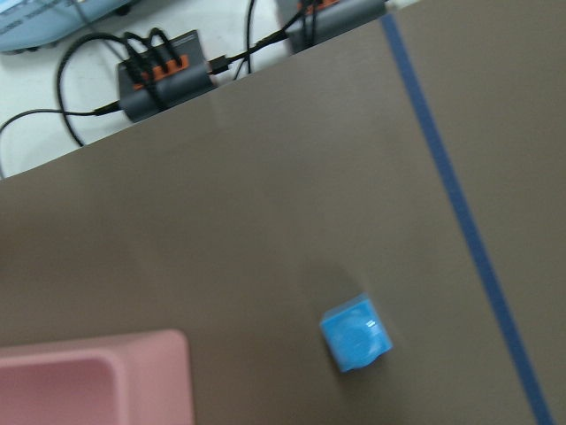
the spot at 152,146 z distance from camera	31 centimeters
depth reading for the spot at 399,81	29 centimeters
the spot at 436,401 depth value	27 centimeters
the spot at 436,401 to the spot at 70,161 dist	32 centimeters
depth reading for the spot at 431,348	27 centimeters
